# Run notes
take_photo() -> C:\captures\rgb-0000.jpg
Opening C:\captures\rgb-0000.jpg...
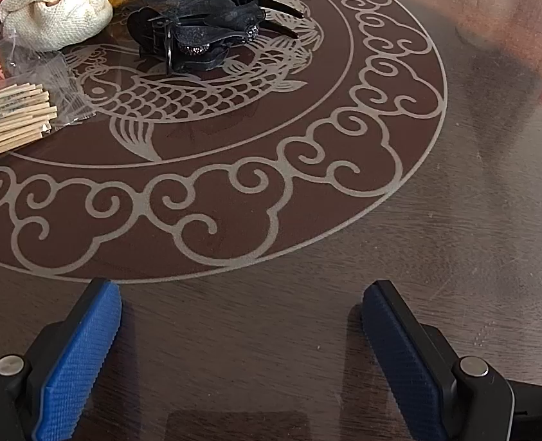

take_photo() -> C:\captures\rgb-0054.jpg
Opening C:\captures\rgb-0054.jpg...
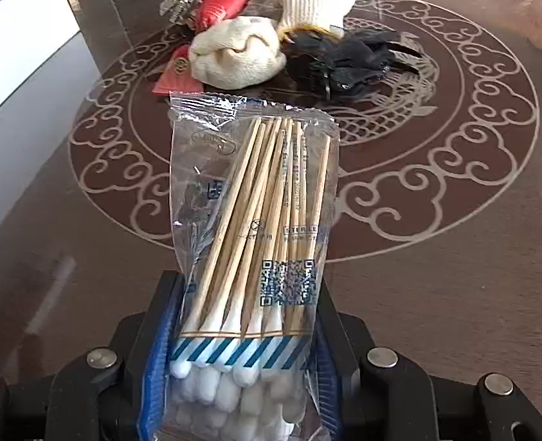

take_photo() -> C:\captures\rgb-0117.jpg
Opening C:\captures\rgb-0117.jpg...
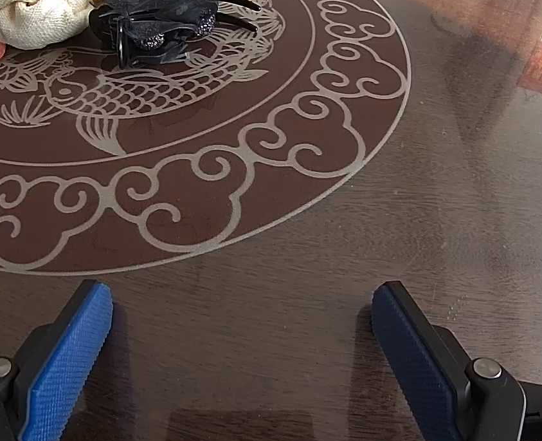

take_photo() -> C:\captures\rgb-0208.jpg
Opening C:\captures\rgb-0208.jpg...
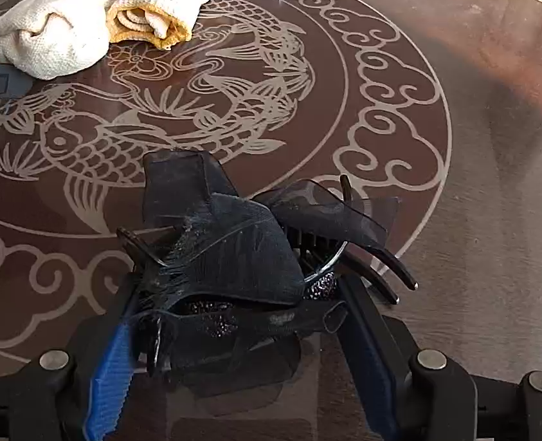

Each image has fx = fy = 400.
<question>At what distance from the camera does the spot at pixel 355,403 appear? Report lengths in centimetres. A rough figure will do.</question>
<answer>11 centimetres</answer>
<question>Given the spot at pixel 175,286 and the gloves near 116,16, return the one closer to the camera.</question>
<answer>the spot at pixel 175,286</answer>
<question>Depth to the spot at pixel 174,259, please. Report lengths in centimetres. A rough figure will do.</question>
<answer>10 centimetres</answer>
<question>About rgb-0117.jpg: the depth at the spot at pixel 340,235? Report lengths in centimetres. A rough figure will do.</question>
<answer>14 centimetres</answer>
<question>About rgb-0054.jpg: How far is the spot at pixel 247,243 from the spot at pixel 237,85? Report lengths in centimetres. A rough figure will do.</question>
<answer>16 centimetres</answer>
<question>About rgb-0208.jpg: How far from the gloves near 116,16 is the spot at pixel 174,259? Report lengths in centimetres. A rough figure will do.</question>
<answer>17 centimetres</answer>
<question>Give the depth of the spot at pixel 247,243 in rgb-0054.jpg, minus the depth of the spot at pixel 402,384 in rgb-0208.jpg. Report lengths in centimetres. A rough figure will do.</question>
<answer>3 centimetres</answer>
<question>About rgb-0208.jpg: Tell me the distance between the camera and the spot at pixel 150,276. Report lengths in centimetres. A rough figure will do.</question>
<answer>10 centimetres</answer>
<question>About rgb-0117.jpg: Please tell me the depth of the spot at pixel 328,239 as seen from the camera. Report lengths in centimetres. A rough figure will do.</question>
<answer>14 centimetres</answer>
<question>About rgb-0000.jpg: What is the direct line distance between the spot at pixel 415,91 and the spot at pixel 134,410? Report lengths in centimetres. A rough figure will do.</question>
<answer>18 centimetres</answer>
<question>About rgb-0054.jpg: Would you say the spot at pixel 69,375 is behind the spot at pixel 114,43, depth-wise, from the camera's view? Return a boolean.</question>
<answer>false</answer>
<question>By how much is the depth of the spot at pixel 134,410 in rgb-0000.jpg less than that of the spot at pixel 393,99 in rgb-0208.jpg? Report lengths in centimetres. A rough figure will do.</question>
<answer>9 centimetres</answer>
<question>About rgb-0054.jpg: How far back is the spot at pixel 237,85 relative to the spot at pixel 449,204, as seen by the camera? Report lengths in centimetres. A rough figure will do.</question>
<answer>7 centimetres</answer>
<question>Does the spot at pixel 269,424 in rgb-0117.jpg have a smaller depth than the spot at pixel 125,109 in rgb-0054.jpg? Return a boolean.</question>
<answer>true</answer>
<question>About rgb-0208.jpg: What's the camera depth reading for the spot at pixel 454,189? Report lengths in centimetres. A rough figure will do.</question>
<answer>16 centimetres</answer>
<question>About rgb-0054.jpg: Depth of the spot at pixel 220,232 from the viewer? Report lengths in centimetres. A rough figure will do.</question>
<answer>11 centimetres</answer>
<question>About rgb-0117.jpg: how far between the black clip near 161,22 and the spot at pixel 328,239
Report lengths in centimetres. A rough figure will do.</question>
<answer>13 centimetres</answer>
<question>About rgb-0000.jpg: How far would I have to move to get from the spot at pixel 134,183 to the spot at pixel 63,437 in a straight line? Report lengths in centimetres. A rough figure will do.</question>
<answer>10 centimetres</answer>
